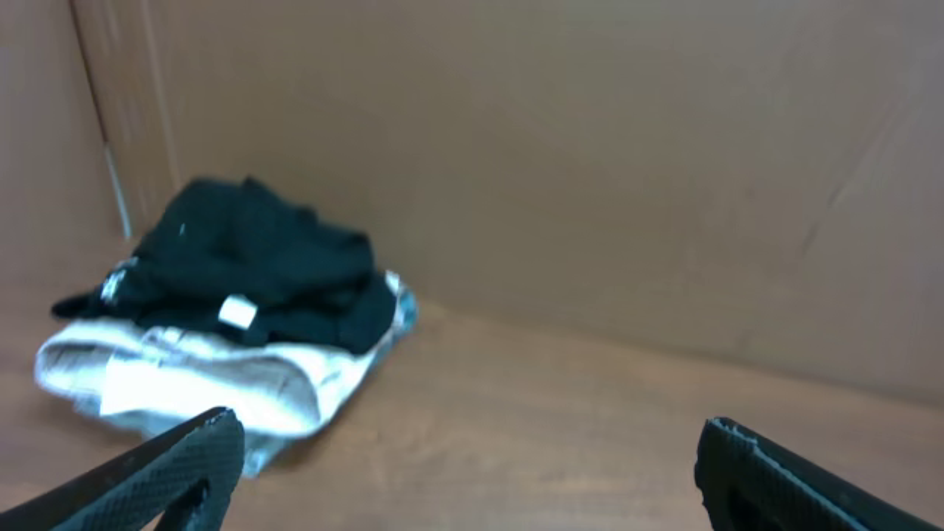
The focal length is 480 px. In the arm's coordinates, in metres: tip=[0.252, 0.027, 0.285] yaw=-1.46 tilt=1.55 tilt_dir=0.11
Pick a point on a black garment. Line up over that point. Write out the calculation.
Black garment: at (233, 244)
Where the gripper would land: below the image
Offset right in the image ≈ -0.197 m
Offset up in the image ≈ 0.336 m
Image right, in the arm's axes = (cos(yaw), sin(yaw)) = (cos(-1.46), sin(-1.46)) = (0.111, -0.994)
Image up, in the arm's axes = (-sin(yaw), cos(yaw)) = (0.994, 0.111)
Move = offset right × image right + offset up × image up = -0.197 × (0.111, -0.994) + 0.336 × (0.994, 0.111) = (0.312, 0.233) m
Target = tip + move = (0.252, 0.027) + (0.312, 0.233) = (0.564, 0.260) m
Distance to move = √(0.312² + 0.233²) = 0.389 m
Lined up before moving (within 0.02 m)? 0.389 ≥ 0.02, so no
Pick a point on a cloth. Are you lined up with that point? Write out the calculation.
Cloth: at (142, 378)
Where the gripper would land: below the image
Offset right in the image ≈ -0.228 m
Offset up in the image ≈ 0.235 m
Image right, in the arm's axes = (cos(yaw), sin(yaw)) = (cos(-1.46), sin(-1.46)) = (0.111, -0.994)
Image up, in the arm's axes = (-sin(yaw), cos(yaw)) = (0.994, 0.111)
Move = offset right × image right + offset up × image up = -0.228 × (0.111, -0.994) + 0.235 × (0.994, 0.111) = (0.208, 0.253) m
Target = tip + move = (0.252, 0.027) + (0.208, 0.253) = (0.460, 0.280) m
Distance to move = √(0.208² + 0.253²) = 0.328 m
Lined up (within 0.02 m)? 0.328 ≥ 0.02, so no
